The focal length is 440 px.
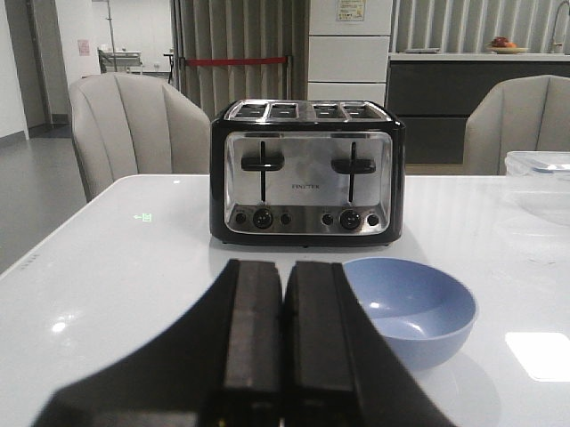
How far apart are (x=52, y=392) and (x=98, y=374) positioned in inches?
13.84

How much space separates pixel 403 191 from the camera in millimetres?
568

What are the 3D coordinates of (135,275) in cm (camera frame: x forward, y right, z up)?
(52.6, -18.0, -9.8)

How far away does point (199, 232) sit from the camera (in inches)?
25.37

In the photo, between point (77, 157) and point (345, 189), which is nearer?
point (345, 189)

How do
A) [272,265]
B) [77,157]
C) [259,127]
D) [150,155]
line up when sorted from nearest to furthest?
[272,265] → [259,127] → [77,157] → [150,155]

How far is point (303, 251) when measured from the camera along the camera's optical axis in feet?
1.91

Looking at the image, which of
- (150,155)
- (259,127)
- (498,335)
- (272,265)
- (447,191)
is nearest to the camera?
(272,265)

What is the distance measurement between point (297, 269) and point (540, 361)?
380 mm

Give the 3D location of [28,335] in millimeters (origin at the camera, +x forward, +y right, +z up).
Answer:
(418, -245, -135)

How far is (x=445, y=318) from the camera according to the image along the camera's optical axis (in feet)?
1.32

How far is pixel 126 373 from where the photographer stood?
67 mm

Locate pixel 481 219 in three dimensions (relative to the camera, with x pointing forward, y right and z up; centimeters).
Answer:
(70.2, 31.3, -4.1)

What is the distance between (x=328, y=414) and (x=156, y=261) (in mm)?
521

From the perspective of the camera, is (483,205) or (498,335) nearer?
(498,335)

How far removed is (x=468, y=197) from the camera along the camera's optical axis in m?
0.80

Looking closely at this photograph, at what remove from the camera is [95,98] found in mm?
1415

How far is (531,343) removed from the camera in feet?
1.36

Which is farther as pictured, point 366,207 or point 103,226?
point 103,226

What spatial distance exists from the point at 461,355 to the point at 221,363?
38.6 centimetres

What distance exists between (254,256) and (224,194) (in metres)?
0.09

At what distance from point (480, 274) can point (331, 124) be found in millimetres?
258

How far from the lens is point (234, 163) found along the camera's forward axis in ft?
1.81
